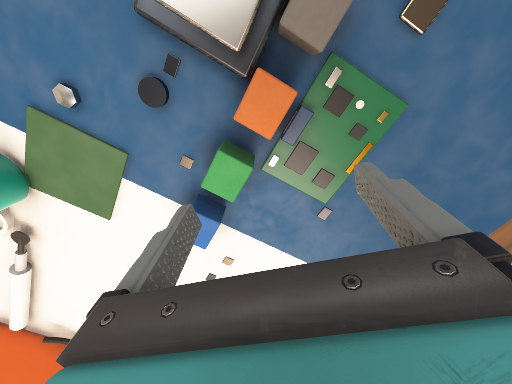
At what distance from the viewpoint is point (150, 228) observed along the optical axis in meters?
0.395

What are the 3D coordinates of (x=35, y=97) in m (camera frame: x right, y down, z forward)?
(-0.297, -0.127, 0.298)

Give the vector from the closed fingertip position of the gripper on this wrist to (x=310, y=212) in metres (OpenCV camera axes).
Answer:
(0.079, 0.030, 0.211)

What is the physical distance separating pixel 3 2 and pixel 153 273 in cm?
37.7

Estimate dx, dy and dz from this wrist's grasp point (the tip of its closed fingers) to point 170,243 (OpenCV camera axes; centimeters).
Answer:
(-5.8, 2.5, -3.0)

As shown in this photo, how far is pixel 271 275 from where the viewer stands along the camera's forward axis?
0.063 m

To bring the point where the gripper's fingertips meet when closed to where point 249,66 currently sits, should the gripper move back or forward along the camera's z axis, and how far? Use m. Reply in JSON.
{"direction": "forward", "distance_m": 0.101}

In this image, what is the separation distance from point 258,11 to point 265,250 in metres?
0.345

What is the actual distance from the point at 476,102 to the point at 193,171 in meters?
0.384

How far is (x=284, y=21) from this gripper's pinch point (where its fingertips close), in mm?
172

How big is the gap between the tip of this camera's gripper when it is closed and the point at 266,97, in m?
0.136

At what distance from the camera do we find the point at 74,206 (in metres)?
0.380

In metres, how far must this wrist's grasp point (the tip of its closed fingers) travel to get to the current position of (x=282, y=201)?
0.206

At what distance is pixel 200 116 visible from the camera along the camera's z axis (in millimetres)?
299

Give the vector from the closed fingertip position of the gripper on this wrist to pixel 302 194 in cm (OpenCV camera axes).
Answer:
(6.3, 0.0, 19.6)

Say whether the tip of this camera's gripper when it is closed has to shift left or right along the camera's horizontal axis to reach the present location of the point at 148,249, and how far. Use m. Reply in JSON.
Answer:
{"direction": "left", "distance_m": 0.068}

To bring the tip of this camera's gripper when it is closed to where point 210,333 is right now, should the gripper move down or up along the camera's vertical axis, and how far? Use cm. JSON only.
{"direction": "down", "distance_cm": 3.0}

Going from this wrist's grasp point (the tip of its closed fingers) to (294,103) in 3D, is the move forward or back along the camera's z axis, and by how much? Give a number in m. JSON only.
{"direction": "forward", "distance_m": 0.133}

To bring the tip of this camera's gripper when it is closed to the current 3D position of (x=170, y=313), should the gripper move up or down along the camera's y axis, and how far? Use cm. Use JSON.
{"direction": "down", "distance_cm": 3.0}

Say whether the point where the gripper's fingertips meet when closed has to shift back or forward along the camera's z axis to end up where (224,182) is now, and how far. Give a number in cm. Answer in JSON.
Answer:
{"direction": "forward", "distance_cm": 13.6}
